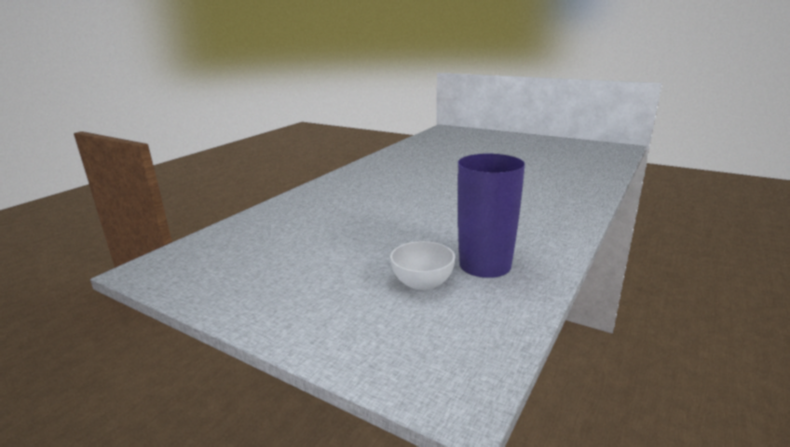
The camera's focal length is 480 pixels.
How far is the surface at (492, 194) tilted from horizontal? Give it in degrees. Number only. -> 89
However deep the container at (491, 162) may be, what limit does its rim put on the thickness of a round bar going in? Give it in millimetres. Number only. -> 136
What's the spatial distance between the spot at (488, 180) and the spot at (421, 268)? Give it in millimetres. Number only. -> 263
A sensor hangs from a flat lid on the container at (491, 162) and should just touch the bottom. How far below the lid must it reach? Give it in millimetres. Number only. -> 240
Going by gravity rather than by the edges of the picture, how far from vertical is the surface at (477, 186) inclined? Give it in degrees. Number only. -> 1
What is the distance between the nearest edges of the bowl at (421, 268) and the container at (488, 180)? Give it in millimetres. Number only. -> 29
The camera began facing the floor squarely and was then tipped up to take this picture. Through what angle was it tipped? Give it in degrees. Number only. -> 66
